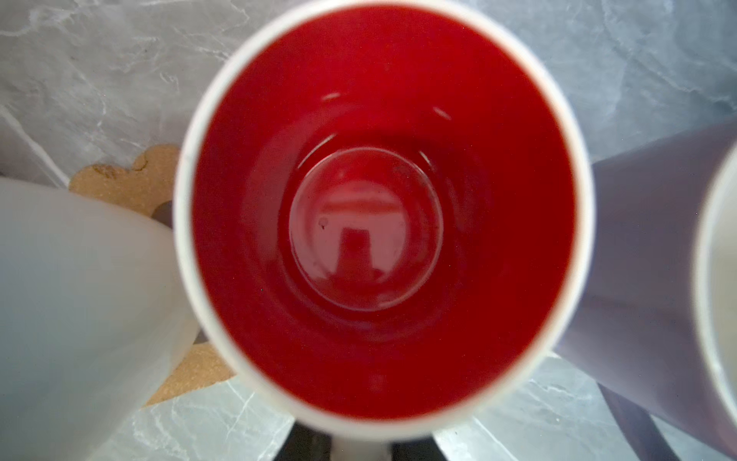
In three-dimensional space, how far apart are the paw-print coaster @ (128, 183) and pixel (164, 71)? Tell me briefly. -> Somewhere around 0.063 meters.
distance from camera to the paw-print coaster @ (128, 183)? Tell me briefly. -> Roughly 0.136 meters from the viewpoint.
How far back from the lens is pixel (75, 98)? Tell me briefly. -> 0.144 meters.
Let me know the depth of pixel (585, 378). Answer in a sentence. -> It's roughly 0.144 meters from the lens.
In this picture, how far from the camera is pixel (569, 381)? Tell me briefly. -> Somewhere near 0.144 meters.
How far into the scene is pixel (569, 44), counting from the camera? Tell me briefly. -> Looks like 0.154 meters.
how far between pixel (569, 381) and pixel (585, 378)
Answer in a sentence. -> They're about 0.009 meters apart.
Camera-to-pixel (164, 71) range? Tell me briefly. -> Somewhere near 0.147 meters.
